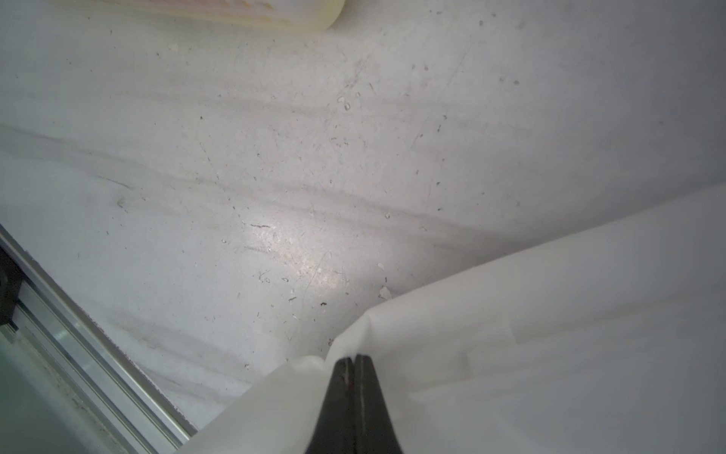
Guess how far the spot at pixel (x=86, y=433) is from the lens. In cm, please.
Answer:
23.8 cm
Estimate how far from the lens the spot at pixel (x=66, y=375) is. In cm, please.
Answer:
23.7 cm
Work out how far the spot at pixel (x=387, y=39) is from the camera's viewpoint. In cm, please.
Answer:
13.3 cm
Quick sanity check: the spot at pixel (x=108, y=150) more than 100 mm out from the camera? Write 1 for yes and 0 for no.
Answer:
1
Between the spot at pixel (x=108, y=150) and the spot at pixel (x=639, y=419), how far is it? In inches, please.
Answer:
14.2 in
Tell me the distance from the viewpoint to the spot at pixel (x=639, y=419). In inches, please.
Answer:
4.9 in
